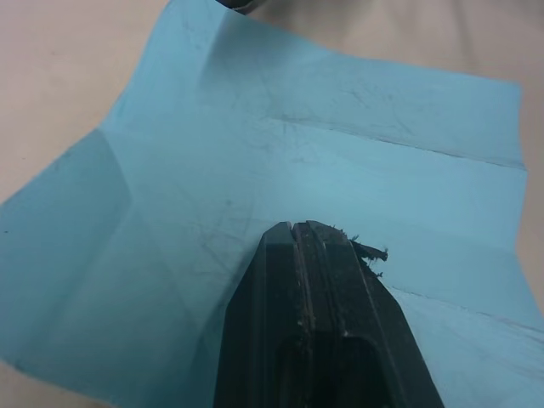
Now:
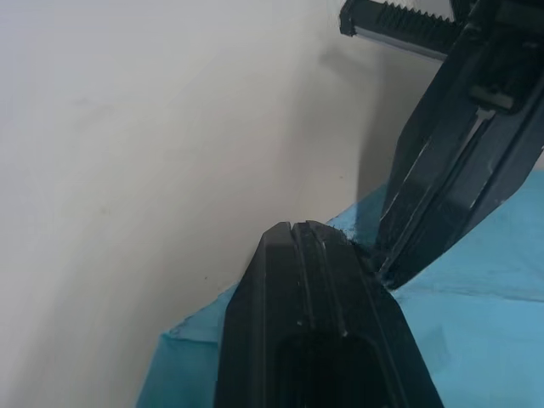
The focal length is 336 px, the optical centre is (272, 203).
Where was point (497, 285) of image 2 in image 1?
[347, 106]
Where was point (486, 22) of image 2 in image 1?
out of view
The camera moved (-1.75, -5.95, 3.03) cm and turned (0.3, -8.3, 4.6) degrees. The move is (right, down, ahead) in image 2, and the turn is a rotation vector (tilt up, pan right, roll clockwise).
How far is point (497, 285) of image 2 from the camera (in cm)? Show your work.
In image 1: (347, 106)
Lens distortion: small
Without the rotation = (347, 106) rotated by (-0.3, 8.3, -4.6) degrees = (391, 96)
Parallax in y = 96 - 285 = -189 px
Pixels from centre = 96 - 203 = -107 px
Depth = (focal length · move down - pixels from centre · move ahead) / parallax = (336 · (-5.95) - (-107) · 3.03) / (-189) = (-1999.2 - (-324.21)) / (-189) = -1674.99 / (-189) = 8.9 cm
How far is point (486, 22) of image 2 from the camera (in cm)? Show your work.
In image 1: out of view, so can't triangulate
Estimated depth ≈ 7.9 cm
